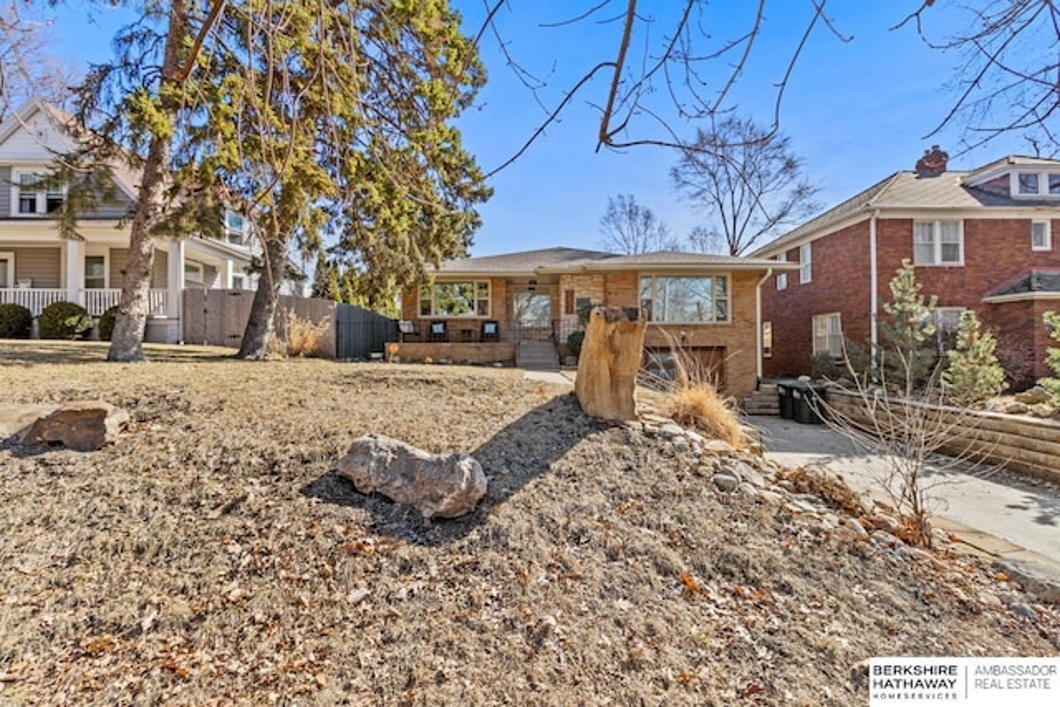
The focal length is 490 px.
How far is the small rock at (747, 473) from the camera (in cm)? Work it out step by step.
Endpoints: (731, 463), (764, 488)
Physical size ≈ 36.1 cm
Apparent size = sqrt((764 - 731)^2 + (488 - 463)^2) = 41 px
Distance = focal length * physical size / apparent size = 490 * 36.1 / 41 = 431.4 cm
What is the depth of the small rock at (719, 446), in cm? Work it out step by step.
Endpoints: (703, 445), (735, 450)
Physical size ≈ 30.9 cm
Apparent size = sqrt((735 - 703)^2 + (450 - 445)^2) = 32 px
Distance = focal length * physical size / apparent size = 490 * 30.9 / 32 = 473.2 cm
